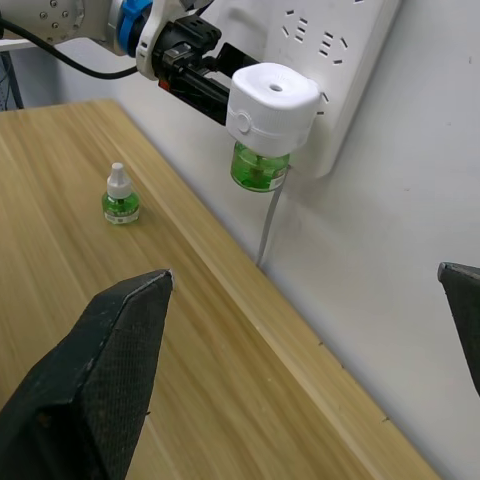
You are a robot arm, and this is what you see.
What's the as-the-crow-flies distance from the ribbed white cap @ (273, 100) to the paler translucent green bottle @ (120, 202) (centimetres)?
29.7
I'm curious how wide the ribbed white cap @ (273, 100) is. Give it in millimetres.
61
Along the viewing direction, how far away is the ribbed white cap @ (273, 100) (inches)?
10.0
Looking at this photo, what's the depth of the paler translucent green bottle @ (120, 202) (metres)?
0.480
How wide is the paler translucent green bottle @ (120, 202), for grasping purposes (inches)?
1.5
